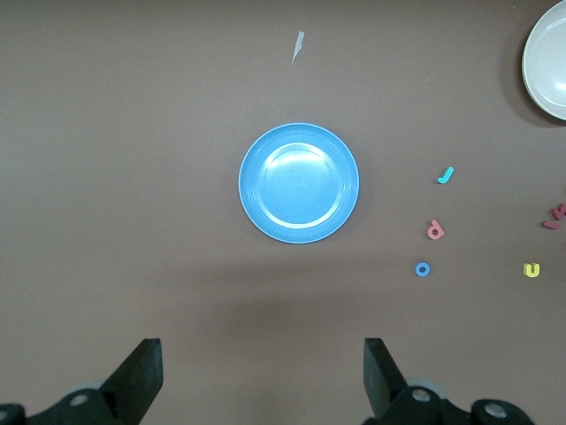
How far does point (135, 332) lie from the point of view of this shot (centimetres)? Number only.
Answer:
61.1
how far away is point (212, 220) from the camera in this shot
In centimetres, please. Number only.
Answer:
59.3
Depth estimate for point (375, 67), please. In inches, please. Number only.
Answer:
22.5
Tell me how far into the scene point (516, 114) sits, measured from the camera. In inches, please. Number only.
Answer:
22.8
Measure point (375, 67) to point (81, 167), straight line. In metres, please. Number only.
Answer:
0.526
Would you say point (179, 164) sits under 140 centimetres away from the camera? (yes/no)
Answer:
Yes.
